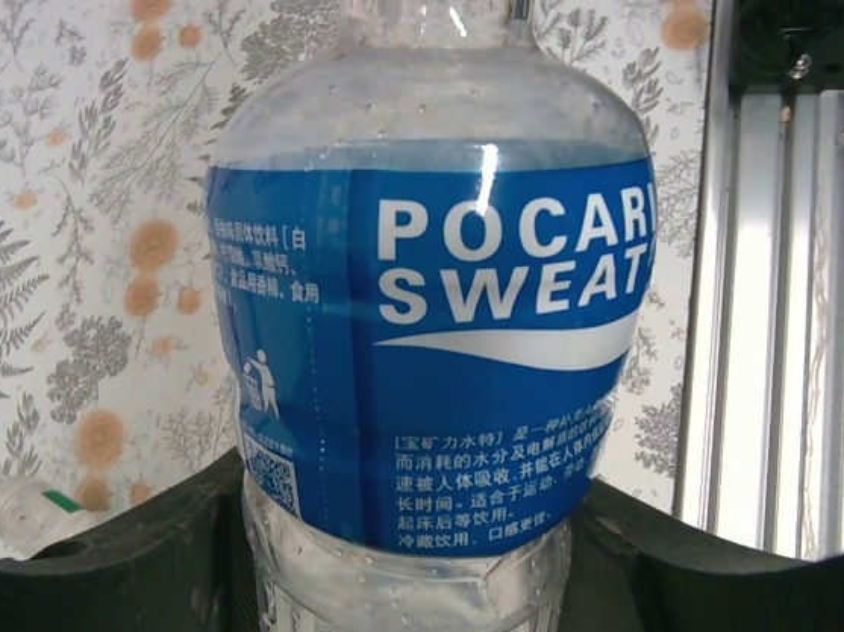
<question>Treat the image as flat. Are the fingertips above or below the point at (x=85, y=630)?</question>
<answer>The fingertips appear above the point at (x=85, y=630) in the image.</answer>
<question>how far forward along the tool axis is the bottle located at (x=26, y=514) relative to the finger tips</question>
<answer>7.9 cm more.</answer>
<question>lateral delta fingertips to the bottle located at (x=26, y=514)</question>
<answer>23.1 cm to the left, approximately.</answer>
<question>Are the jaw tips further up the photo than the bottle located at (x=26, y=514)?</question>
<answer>Yes.</answer>
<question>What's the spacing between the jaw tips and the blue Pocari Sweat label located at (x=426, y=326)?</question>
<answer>Distance is 9.0 cm.</answer>
